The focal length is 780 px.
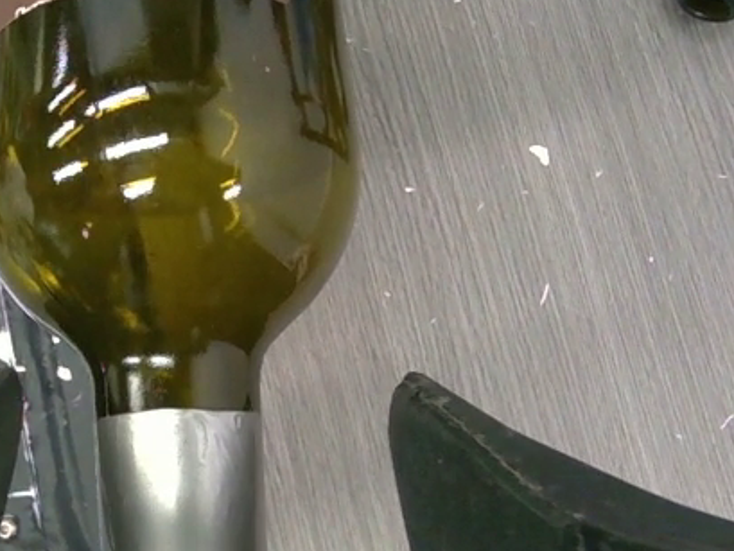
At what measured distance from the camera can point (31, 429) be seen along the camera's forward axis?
32.6 centimetres

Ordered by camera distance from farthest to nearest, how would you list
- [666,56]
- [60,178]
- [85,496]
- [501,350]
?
[666,56]
[501,350]
[85,496]
[60,178]

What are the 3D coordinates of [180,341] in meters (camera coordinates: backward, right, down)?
(-0.118, -0.029, 0.010)

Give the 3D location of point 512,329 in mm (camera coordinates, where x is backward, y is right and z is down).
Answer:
(-365, 63, 24)

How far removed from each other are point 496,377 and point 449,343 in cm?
2.5

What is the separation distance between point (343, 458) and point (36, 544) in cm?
14.1

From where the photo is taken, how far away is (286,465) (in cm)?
34.3

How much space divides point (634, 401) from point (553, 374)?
0.037 metres

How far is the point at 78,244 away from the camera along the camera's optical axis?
11.4 centimetres

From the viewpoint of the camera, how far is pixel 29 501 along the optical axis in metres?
0.321

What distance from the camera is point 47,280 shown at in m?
0.119

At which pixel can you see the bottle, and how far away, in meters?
(164, 174), 0.113 meters

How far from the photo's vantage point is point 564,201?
0.377 meters

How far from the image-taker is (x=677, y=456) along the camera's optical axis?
1.208 feet

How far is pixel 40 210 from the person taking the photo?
115mm

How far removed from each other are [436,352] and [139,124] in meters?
0.261

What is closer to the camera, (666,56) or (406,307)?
(406,307)

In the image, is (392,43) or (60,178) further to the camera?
(392,43)
